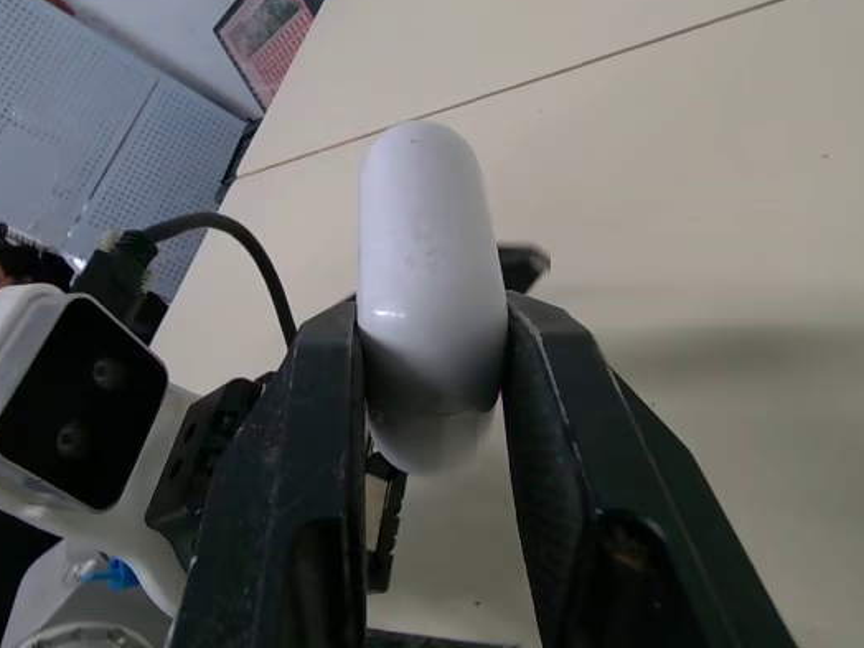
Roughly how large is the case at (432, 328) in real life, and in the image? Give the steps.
True size ≈ 5.4 cm
Edges: (418, 123), (443, 467)
Apparent size = sqrt((443 - 418)^2 + (467 - 123)^2) = 345 px
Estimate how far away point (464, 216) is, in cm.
9.2
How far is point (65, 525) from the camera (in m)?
0.154
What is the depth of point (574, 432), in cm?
6.5
